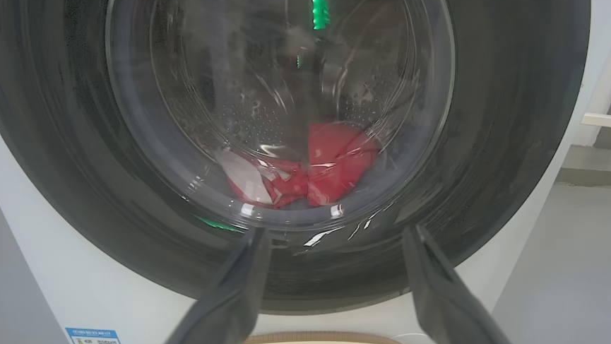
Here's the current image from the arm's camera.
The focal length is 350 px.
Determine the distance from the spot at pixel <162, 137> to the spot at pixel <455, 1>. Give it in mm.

299 millimetres

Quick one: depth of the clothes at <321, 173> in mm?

421 millimetres

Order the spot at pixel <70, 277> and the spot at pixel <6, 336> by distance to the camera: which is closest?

the spot at pixel <70, 277>

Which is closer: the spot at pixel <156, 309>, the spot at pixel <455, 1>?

the spot at pixel <455, 1>

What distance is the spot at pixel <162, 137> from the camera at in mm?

375 millimetres

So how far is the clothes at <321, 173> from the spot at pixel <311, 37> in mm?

150 millimetres

